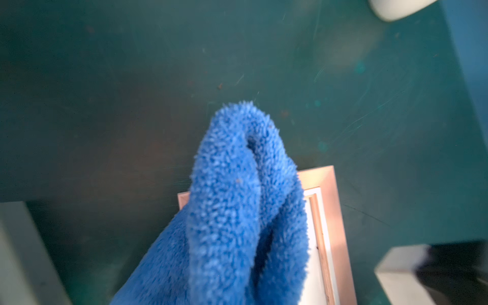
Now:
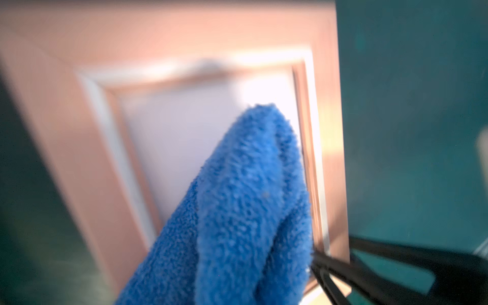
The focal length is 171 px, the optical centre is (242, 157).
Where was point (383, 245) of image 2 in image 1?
moved
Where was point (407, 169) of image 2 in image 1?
[402, 220]
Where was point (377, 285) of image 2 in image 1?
moved
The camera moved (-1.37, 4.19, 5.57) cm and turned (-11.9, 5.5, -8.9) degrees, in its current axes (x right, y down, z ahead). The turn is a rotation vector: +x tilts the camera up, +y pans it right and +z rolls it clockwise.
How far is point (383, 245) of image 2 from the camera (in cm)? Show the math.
Same point in image 1: it moved, so can't triangulate
Estimated depth ≈ 12.2 cm
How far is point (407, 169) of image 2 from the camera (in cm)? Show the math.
Same point in image 1: (402, 220)
Lens distortion: small
Corrected for the turn = (402, 220) rotated by (11.9, -5.5, 8.9) degrees = (358, 198)
Disparity in x = 358 - 407 = -49 px
Pixels from centre = 358 - 242 = 116 px
Depth = (focal length · move right - pixels from centre · move ahead) / disparity = (171 · (-1.37) - 116 · 5.57) / (-49) = (-234.27 - 646.12) / (-49) = -880.39 / (-49) = 18.0 cm
